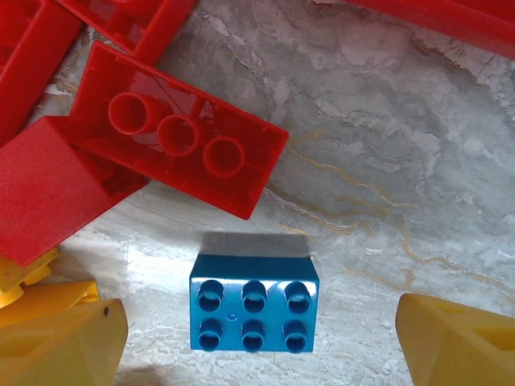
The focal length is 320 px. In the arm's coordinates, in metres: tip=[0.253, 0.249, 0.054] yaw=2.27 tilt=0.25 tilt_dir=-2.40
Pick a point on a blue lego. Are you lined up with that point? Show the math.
Blue lego: at (253, 305)
Where the gripper would land: (262, 280)
Gap right in the picture ≈ -0.004 m
Gap up in the picture ≈ -0.010 m
Picture right, in the arm's axes = (cos(yaw), sin(yaw)) = (cos(2.27), sin(2.27)) = (-0.644, 0.765)
Picture up, in the arm's axes = (-sin(yaw), cos(yaw)) = (-0.765, -0.644)
Move = gap right × picture right + gap up × picture up = -0.004 × (-0.644, 0.765) + (-0.010) × (-0.765, -0.644) = (0.010, 0.003) m
Target = tip + move = (0.253, 0.249) + (0.010, 0.003) = (0.263, 0.252) m
Distance to move = √(0.010² + 0.003²) = 0.010 m
Lined up (within 0.02 m)? 0.010 < 0.02, so yes
